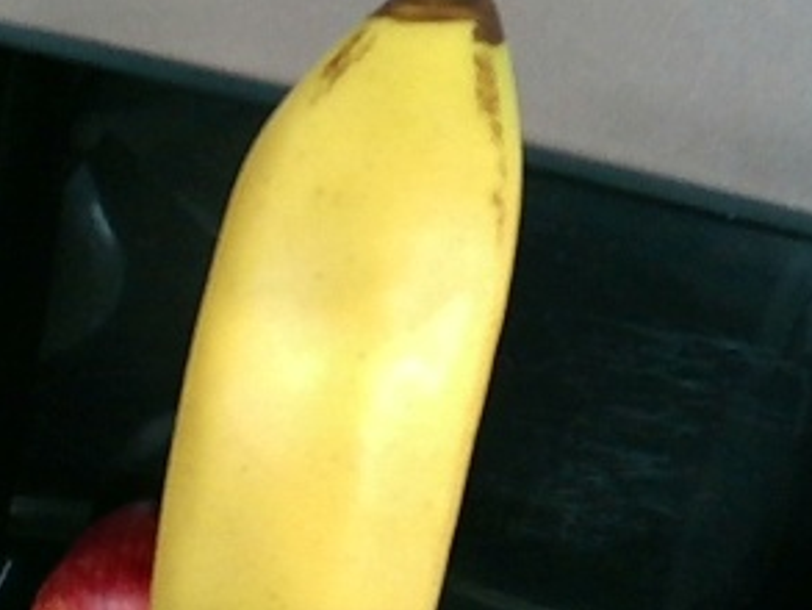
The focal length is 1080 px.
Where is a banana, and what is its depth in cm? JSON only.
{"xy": [364, 256], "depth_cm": 10.9}
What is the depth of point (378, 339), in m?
0.11
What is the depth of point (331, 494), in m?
0.11
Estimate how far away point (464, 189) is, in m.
0.11
